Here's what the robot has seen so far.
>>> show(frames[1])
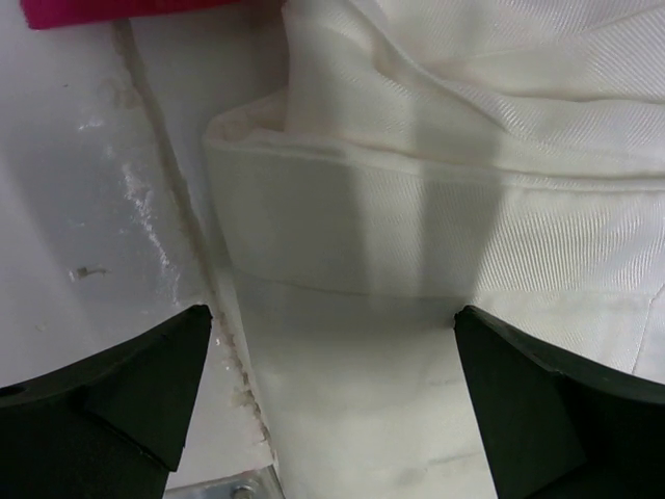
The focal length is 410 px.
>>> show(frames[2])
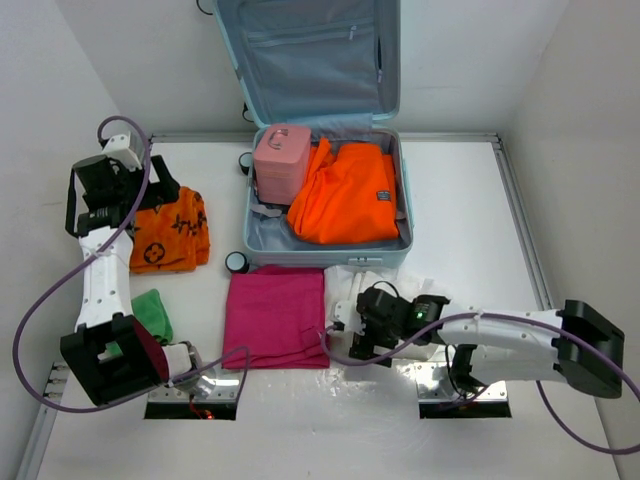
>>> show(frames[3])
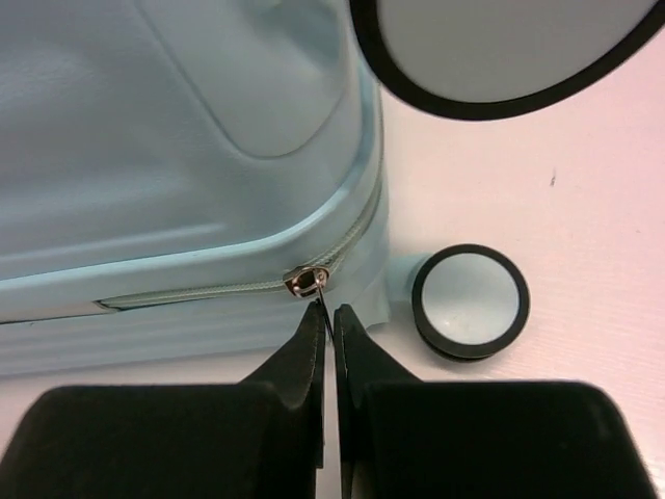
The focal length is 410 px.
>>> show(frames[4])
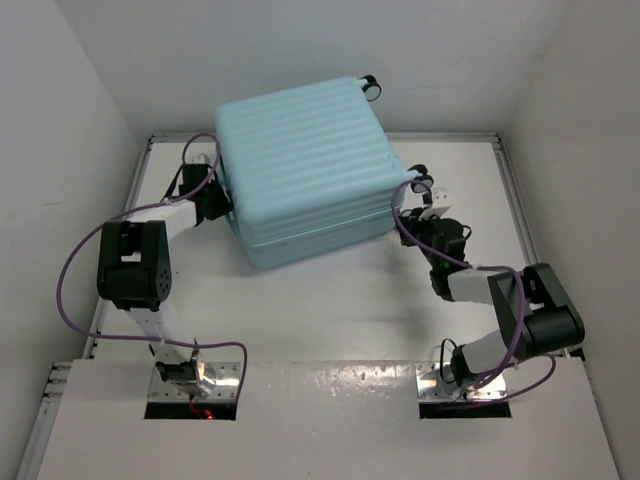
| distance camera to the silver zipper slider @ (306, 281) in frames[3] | 5 inches |
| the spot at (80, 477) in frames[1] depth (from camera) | 3 inches |
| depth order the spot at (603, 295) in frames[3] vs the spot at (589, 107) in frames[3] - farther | the spot at (589, 107) in frames[3] |
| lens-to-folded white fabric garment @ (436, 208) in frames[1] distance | 5 inches |
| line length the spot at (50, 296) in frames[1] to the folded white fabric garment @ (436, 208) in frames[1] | 6 inches |
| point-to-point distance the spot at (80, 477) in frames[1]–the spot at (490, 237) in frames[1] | 5 inches |
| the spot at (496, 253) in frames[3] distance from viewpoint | 8 inches |
